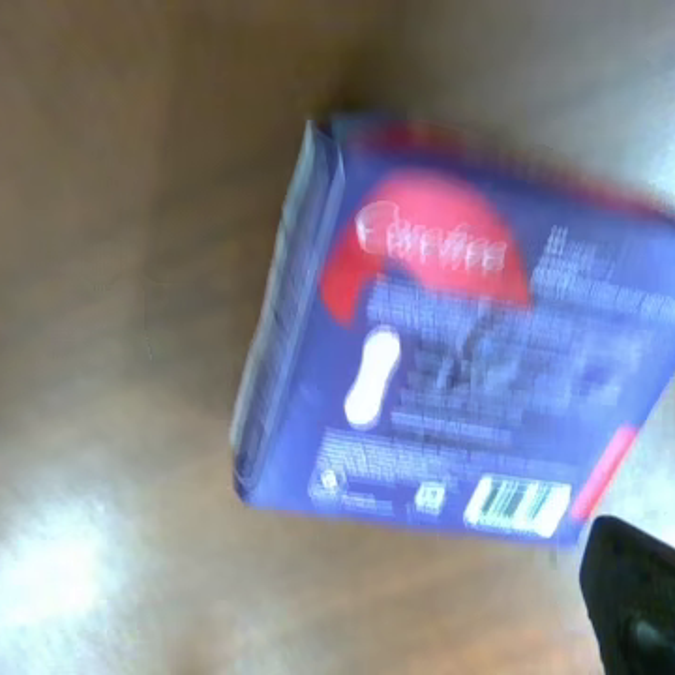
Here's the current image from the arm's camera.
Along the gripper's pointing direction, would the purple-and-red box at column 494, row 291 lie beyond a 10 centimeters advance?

Nope.

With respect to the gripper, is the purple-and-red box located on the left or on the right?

Right.

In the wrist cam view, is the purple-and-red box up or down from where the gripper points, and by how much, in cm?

Up: 1.1 centimeters.

